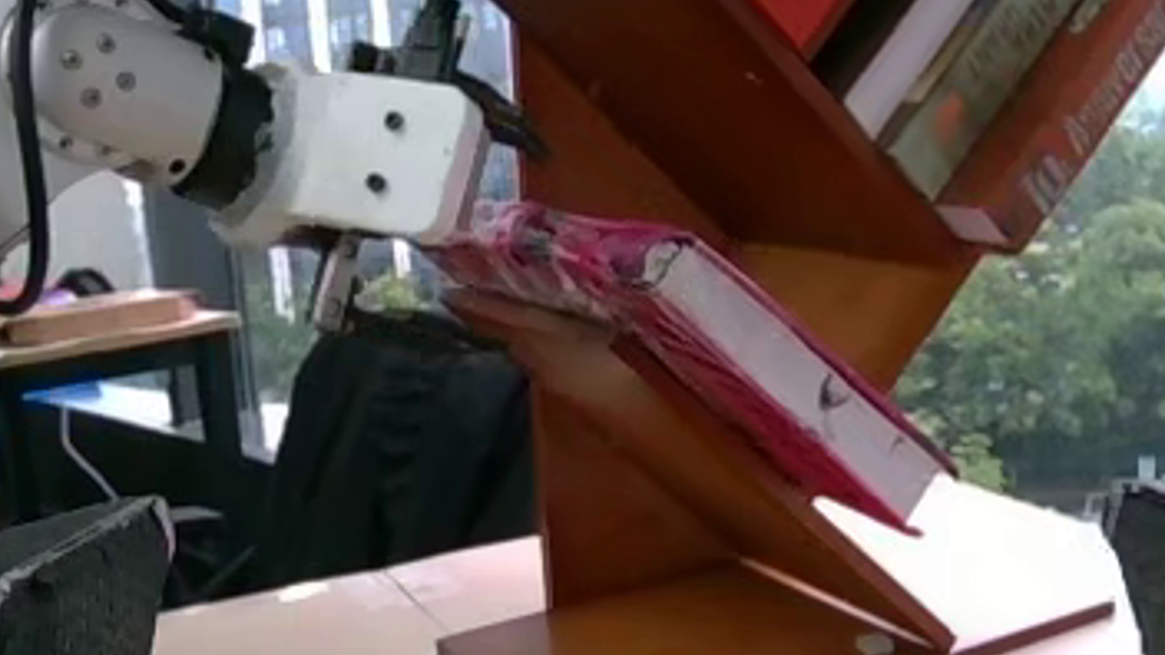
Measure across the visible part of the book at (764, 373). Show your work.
Actual span ≈ 18.0 cm
Opposite edges: (480, 207), (937, 475)
Span in the image = √((937 - 480)² + (475 - 207)²) = 530 px
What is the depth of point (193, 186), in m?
0.392
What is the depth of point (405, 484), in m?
0.980
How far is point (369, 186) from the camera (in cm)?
38.9
